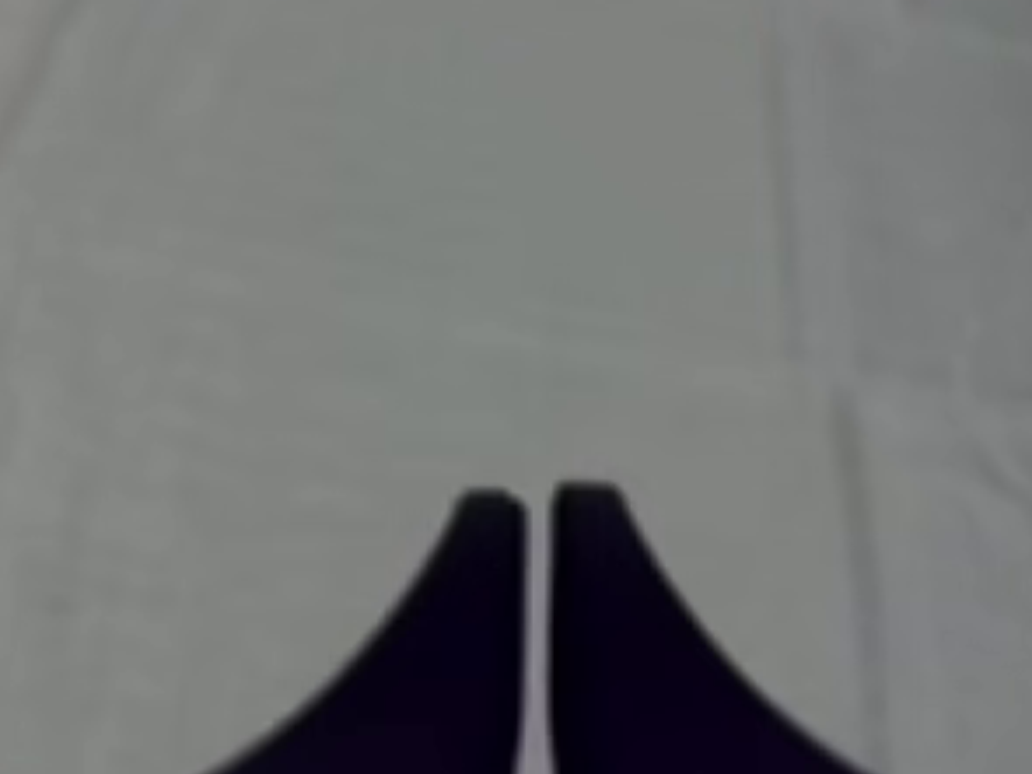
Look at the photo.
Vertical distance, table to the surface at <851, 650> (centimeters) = 0.0
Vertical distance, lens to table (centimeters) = 26.6
